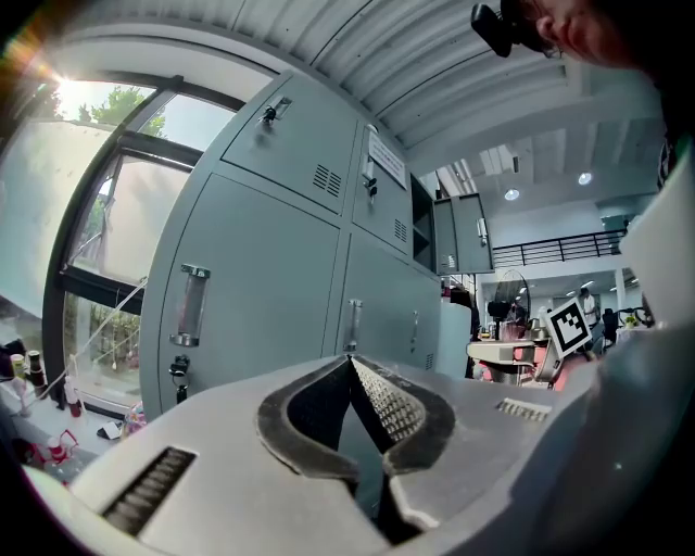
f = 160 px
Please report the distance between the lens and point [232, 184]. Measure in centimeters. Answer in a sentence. The picture puts point [232, 184] at a depth of 21.3 centimeters.
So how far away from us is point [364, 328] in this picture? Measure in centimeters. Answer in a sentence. The distance between the lens and point [364, 328] is 37.1 centimeters.
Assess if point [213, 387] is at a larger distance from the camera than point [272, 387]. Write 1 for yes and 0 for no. 1
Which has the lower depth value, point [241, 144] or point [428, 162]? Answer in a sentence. Comparing how far point [241, 144] and point [428, 162] are from the camera, the nearer is point [241, 144].
